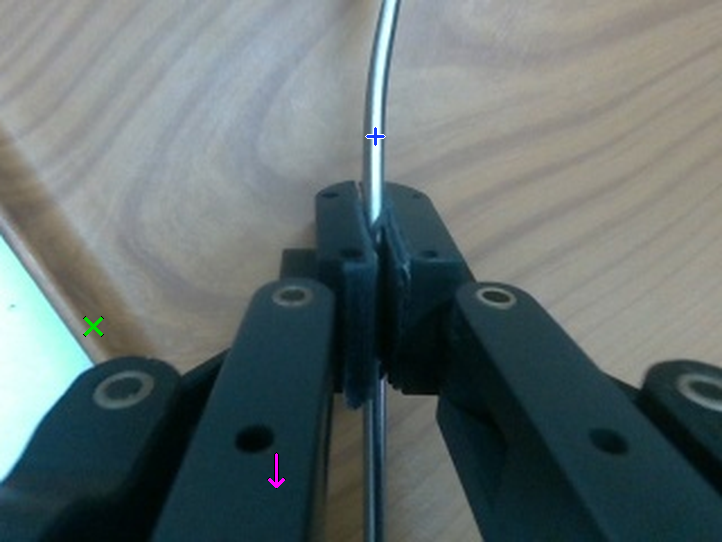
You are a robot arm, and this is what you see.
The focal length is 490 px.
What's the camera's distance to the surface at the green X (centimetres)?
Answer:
9.4 centimeters
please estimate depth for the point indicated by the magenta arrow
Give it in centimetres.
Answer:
4.7 centimeters
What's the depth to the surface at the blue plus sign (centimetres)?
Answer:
9.7 centimeters
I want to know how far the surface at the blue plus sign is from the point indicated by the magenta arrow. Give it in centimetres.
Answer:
7.0 centimeters
